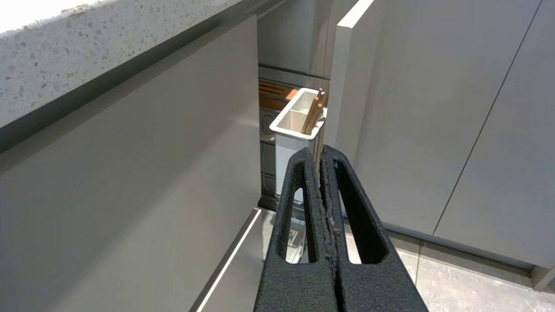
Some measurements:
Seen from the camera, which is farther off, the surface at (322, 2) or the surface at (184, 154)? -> The surface at (322, 2).
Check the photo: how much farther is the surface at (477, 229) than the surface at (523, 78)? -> 9.6 in.
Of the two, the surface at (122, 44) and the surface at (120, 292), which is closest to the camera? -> The surface at (122, 44).
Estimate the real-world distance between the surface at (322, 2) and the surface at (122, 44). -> 23.0 in.
